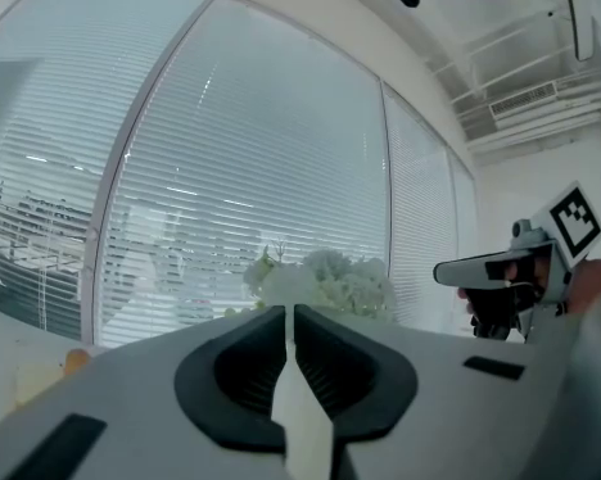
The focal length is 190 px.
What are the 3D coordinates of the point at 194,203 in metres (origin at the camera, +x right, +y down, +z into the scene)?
(-0.303, -0.101, 0.502)

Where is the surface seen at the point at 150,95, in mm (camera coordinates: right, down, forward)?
(-463, -436, 402)

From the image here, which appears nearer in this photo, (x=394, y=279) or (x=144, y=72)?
(x=144, y=72)

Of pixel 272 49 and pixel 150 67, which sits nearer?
pixel 150 67

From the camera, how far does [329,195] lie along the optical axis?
75.2cm

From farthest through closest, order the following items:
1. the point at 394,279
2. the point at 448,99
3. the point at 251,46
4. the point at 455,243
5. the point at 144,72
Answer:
the point at 448,99 > the point at 455,243 > the point at 394,279 > the point at 251,46 > the point at 144,72

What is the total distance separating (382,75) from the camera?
103.8 centimetres

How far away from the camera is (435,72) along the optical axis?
5.697 ft

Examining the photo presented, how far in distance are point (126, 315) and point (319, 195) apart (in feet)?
2.413

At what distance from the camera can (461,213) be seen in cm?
165.9

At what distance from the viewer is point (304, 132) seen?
70.2 centimetres

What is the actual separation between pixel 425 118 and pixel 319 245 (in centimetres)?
162.2

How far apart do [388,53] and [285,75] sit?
1336 millimetres

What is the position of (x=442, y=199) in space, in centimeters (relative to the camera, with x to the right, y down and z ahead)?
(116.5, -30.5, 136.9)

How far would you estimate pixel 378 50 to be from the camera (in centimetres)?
107.2

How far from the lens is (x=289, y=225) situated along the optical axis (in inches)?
25.99

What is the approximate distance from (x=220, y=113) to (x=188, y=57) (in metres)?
0.277

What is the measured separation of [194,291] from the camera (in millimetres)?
504

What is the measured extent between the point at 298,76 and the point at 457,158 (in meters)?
2.141

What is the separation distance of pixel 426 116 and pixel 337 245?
5.353 feet

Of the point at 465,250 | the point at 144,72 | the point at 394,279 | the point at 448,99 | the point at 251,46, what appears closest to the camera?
the point at 144,72

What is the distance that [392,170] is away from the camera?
3.222 feet

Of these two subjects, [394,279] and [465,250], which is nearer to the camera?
[394,279]
